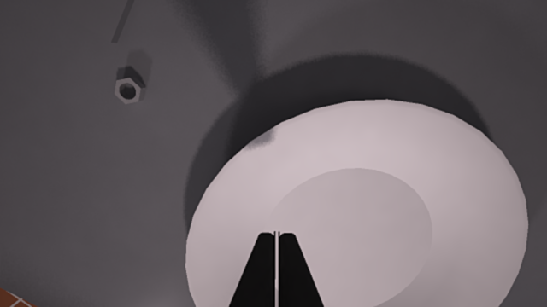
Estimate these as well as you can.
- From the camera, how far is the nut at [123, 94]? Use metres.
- 0.147 metres
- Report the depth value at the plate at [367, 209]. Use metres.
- 0.174 metres
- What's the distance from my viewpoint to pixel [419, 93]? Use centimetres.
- 15.6 centimetres
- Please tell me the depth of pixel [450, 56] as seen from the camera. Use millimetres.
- 150 millimetres
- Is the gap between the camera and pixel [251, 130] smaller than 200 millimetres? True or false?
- true
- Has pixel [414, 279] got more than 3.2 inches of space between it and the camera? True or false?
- true
